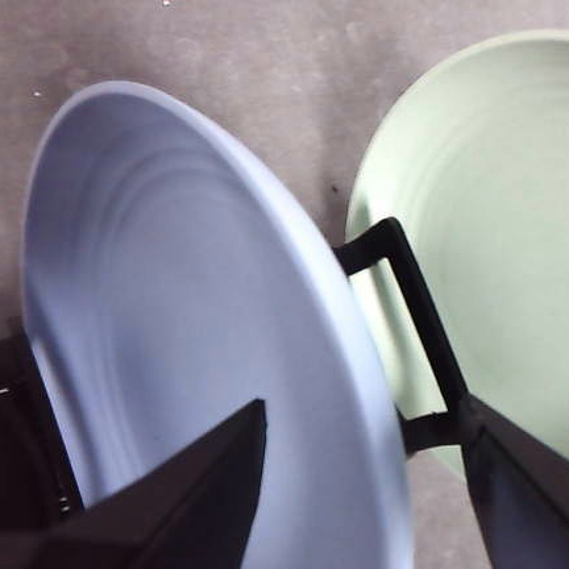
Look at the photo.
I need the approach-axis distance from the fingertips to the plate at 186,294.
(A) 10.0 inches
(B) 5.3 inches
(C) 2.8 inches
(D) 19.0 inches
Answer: (C)
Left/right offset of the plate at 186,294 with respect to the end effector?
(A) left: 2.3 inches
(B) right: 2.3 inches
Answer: (A)
